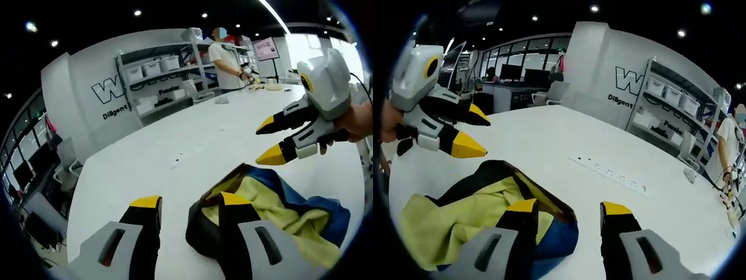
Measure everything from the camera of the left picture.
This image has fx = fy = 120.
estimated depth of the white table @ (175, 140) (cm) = 52.9
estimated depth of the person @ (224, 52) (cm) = 115.4
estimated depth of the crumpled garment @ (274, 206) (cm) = 14.7
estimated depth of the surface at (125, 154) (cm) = 53.8
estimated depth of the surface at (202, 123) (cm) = 61.3
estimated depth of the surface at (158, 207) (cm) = 8.1
